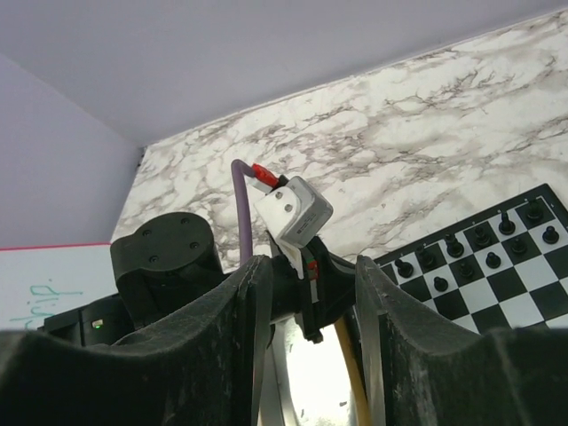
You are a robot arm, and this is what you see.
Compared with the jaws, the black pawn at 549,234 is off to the right.
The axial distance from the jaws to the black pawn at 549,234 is 16.4 cm.
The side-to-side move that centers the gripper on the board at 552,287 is 23.7 cm right.
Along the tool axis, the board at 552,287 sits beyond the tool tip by 11.3 cm.
